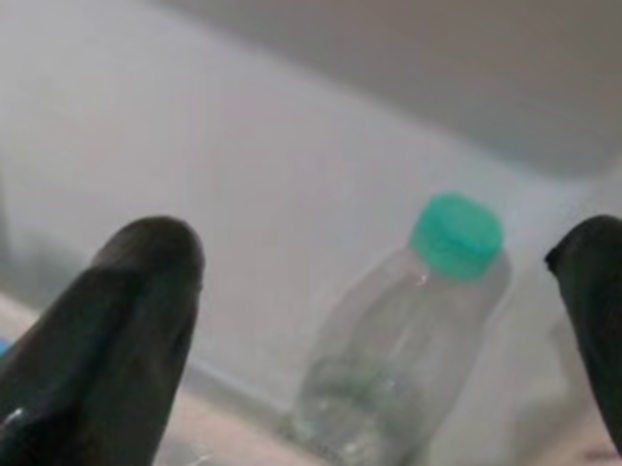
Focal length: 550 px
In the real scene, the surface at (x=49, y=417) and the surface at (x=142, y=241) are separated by 31 mm, point to point.
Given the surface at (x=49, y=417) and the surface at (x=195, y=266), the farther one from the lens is the surface at (x=195, y=266).
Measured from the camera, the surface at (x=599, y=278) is 85 mm away.
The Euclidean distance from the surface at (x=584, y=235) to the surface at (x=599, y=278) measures 9 mm.
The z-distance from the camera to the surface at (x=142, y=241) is 85 mm.
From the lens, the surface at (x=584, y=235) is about 90 mm away.
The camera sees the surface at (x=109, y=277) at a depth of 74 mm.
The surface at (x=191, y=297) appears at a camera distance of 90 mm.
